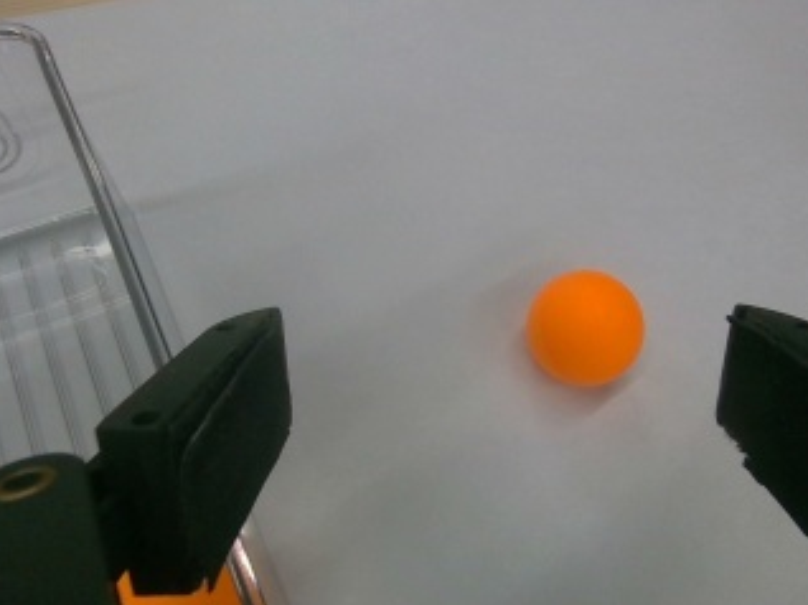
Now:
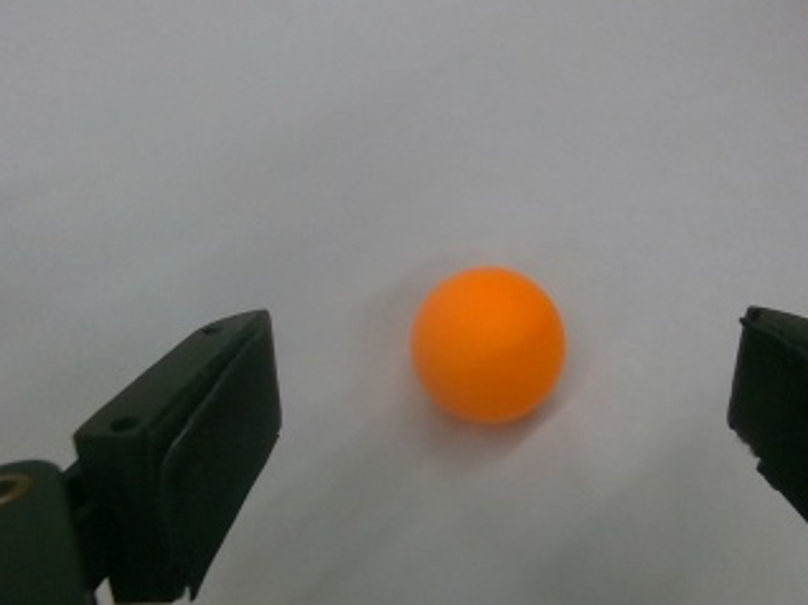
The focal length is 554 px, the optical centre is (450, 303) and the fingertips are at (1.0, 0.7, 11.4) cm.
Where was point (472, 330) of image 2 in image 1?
[577, 315]
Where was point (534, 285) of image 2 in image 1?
[623, 286]
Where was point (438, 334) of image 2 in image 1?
[546, 320]
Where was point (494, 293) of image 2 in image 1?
[590, 290]
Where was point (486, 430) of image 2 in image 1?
[577, 397]
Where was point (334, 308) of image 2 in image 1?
[456, 298]
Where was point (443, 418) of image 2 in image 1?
[545, 385]
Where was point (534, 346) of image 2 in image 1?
[619, 333]
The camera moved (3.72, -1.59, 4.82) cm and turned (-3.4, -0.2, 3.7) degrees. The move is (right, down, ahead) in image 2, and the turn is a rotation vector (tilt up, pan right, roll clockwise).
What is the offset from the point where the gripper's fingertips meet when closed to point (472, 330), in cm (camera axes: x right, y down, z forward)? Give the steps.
Match in image 1: (577, 315)
Lens distortion: small
With the camera's turn undone = (577, 315) rotated by (3.4, 0.2, -3.7) degrees = (579, 274)
Parallax in x = 579 − 472 = 107 px
Pixels from centre = 579 − 450 = 129 px
Depth = (focal length × move right − pixels from centre × move ahead) / parallax = (554 × 3.72 − 129 × 4.82) / 107 = (2060.88 − 621.78) / 107 = 1439.1 / 107 = 13.4 cm
Right of the camera = (x − centre x) × depth / focal length = (472 − 450) × 13.4 / 554 = 0.5 cm
Down from the camera = (y − centre y) × depth / focal length = (330 − 303) × 13.4 / 554 = 0.7 cm
From the fingertips = (right, down, depth) − fingertips = (0.5, 0.7, 13.4) − (1.0, 0.7, 11.4) = (-0.5, 0.0, 2.0) cm
Between the fingers? no
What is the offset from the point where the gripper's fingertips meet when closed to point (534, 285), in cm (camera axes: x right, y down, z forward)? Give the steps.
Match in image 1: (623, 286)
Lens distortion: small
With the camera's turn undone = (623, 286) rotated by (3.4, 0.2, -3.7) degrees = (623, 242)
Parallax in x = 623 − 534 = 89 px
Pixels from centre = 623 − 450 = 173 px
Depth = (focal length × move right − pixels from centre × move ahead) / parallax = (554 × 3.72 − 173 × 4.82) / 89 = (2060.88 − 833.86) / 89 = 1227.02 / 89 = 13.8 cm
Right of the camera = (x − centre x) × depth / focal length = (534 − 450) × 13.8 / 554 = 2.1 cm
Down from the camera = (y − centre y) × depth / focal length = (285 − 303) × 13.8 / 554 = -0.4 cm
From the fingertips = (right, down, depth) − fingertips = (2.1, -0.4, 13.8) − (1.0, 0.7, 11.4) = (1.1, -1.1, 2.4) cm
Between the fingers? no
